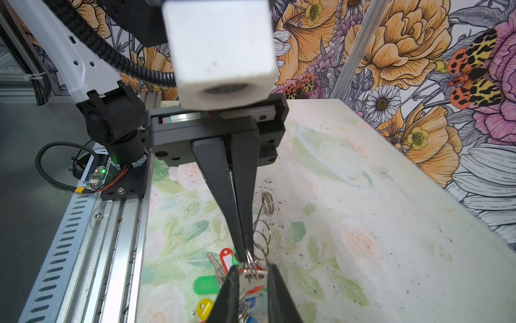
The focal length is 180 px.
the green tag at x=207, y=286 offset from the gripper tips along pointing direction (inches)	4
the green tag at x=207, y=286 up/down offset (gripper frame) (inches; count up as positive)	-7
